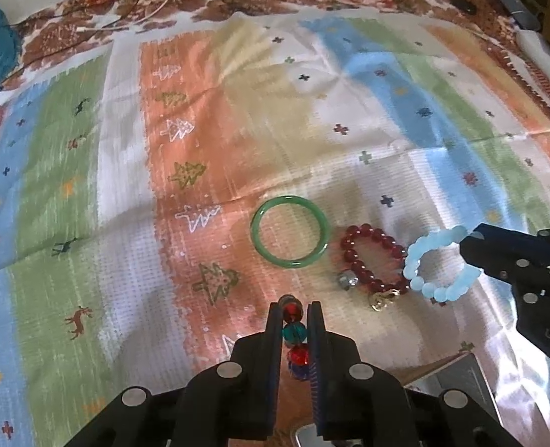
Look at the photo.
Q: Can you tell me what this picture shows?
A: A black robot gripper hovers over a striped, patterned cloth with a green ring-shaped band, a dark red beaded loop and some other beads on it, while another black gripper part at the right is by a light blue beaded loop.
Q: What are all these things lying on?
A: A colorful striped, patterned cloth
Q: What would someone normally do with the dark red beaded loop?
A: It looks like a bracelet, which is normally worn around the wrist as jewelry.
Q: What depth does the camera see the striped blanket at (99, 169) at, in cm? Tell me briefly.
A: I'd estimate 31.2 centimeters.
